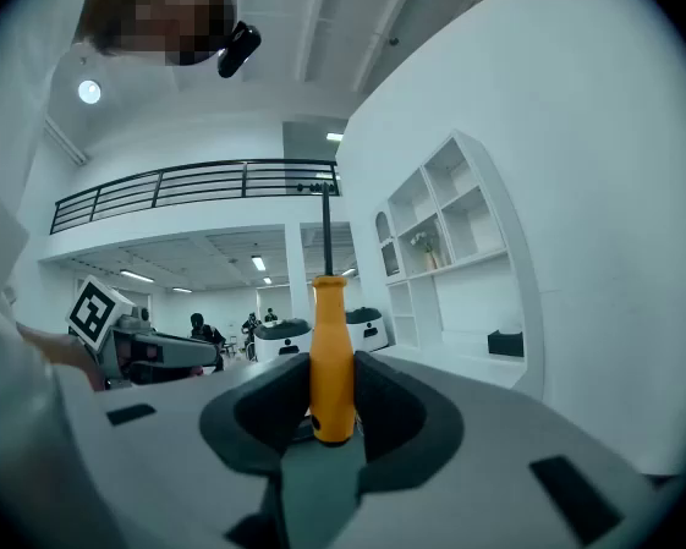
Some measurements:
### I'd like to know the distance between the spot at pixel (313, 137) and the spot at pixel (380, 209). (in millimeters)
Looks like 3440 millimeters.

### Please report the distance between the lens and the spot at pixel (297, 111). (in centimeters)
Maybe 275.5 centimeters.

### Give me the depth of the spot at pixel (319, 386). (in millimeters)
The depth is 94 millimeters.

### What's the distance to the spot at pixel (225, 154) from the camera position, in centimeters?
It's roughly 249.9 centimeters from the lens.

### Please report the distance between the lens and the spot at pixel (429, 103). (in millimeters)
Maybe 989 millimeters.

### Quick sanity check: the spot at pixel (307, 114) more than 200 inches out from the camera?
no

